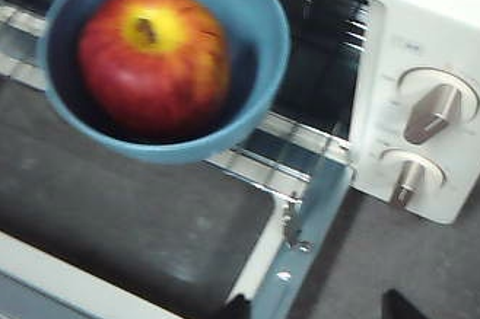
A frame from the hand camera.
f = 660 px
**Question:** If you swept your gaze across the photo from one side edge to the other, which edge, left or right, should you start from to reach the apple as early as possible?
**Answer:** left

**Question:** Is the apple lost if only the right half of the frame is kept?
**Answer:** yes

